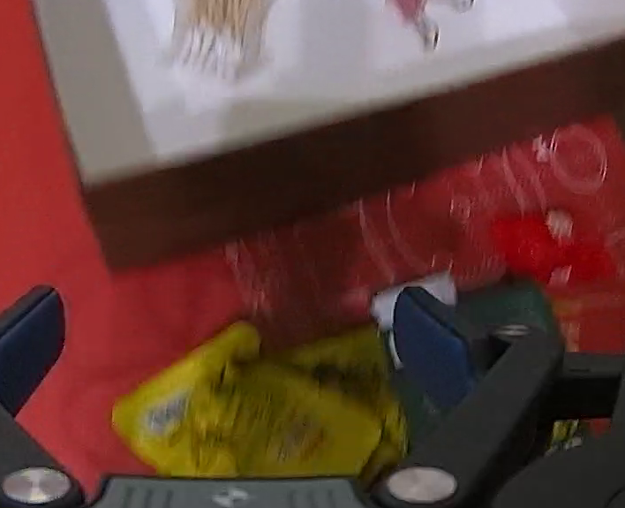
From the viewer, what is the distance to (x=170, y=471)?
28.4 centimetres

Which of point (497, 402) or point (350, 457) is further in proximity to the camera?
point (350, 457)

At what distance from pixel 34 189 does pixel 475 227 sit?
0.241m

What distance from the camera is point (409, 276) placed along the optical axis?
0.347 meters

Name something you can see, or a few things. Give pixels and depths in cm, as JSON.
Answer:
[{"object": "box", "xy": [418, 140], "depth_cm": 28.8}]

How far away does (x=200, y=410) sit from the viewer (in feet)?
0.943

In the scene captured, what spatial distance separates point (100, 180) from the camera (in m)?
0.206

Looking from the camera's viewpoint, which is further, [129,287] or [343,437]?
[129,287]

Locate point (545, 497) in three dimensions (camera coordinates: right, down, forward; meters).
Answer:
(0.025, 0.026, 0.063)

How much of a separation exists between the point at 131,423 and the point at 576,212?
276mm

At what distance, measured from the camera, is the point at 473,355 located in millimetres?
111

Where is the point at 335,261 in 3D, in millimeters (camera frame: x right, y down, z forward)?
(12, 4, 342)

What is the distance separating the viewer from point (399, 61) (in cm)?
38.0

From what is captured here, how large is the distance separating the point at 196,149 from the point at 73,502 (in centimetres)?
16.4

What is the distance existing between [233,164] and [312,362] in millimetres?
117

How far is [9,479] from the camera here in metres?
0.064

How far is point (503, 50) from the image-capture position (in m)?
0.397

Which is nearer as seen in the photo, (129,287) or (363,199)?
(129,287)
